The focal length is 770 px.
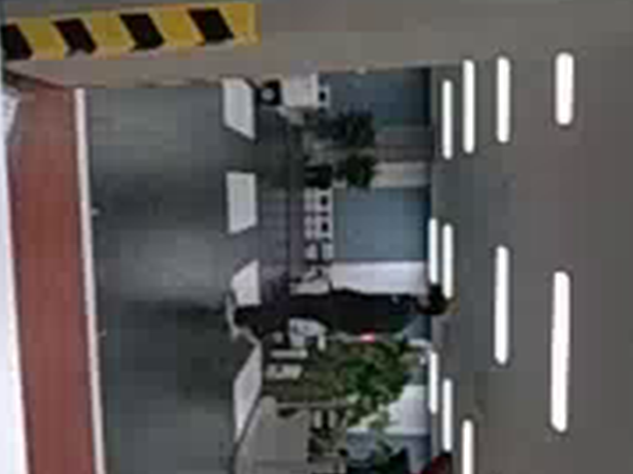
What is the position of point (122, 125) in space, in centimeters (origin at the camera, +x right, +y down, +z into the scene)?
(-97.2, -55.5, 374.5)

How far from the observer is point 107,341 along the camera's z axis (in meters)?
3.470

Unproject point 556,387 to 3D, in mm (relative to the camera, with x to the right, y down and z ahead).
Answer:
(1915, 1235, 6546)

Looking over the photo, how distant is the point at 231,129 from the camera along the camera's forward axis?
7089 mm

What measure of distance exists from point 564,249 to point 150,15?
5.215 metres

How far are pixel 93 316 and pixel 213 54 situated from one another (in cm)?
146.8

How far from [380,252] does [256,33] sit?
29.629ft

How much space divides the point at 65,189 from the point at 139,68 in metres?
0.774

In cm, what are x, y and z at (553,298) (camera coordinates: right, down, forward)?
(197.4, 54.2, 691.0)

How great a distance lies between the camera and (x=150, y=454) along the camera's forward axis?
4064mm

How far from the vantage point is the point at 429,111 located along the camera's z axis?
10.747m

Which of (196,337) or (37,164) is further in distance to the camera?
(196,337)

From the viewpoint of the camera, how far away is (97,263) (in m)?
3.356

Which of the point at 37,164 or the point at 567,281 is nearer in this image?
the point at 37,164

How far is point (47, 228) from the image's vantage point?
2794mm

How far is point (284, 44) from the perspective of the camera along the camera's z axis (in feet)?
7.342

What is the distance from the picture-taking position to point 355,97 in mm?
10900

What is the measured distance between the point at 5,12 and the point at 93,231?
138.8cm

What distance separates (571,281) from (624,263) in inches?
47.37

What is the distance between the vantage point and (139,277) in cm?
398.0
